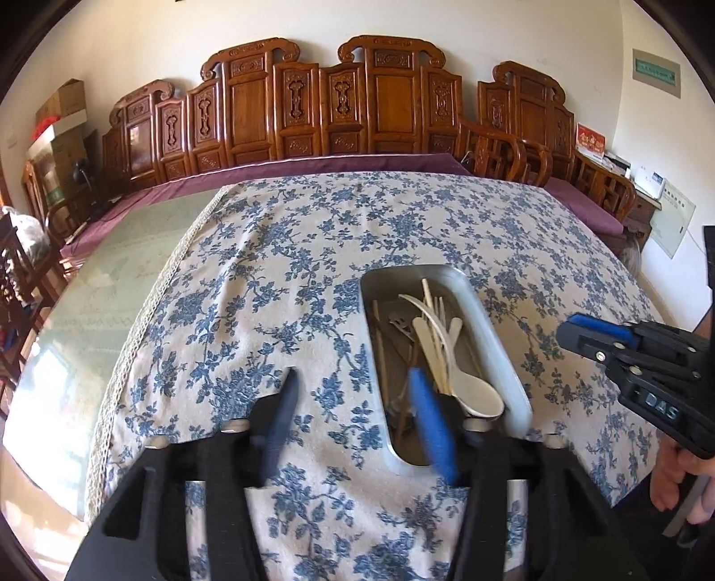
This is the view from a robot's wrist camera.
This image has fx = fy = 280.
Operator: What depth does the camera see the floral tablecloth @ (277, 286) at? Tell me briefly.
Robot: Approximately 36.1 cm.
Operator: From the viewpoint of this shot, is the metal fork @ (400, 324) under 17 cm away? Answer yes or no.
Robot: no
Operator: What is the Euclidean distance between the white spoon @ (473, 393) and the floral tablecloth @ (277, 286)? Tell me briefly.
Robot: Somewhere around 27.5 cm.
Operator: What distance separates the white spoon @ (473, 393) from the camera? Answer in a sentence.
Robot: That's 22.5 cm.
